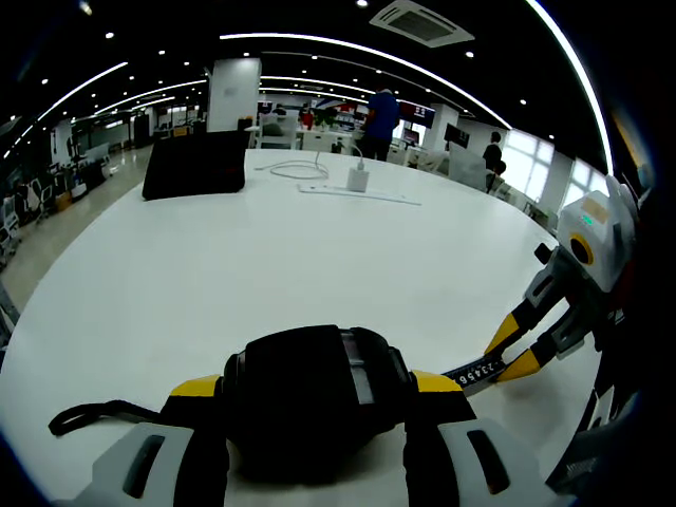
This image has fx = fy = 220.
> If I'm looking through this camera, how far away is the spot at pixel x=430, y=356 (cm)? Round it. Digits only.
17
> which one is more distant the spot at pixel x=334, y=143 or the black tape measure case located at x=315, y=424
spot at pixel x=334, y=143
> What depth would a depth sensor at the camera report for the spot at pixel x=165, y=392 (cm)? Round it. Digits only.
11
> From where this photo was taken, how far away is the spot at pixel x=397, y=341 (cm)? Round it. Digits only.
18
> depth from camera for the spot at pixel x=321, y=163
Answer in cm. Round it. Digits only.
70
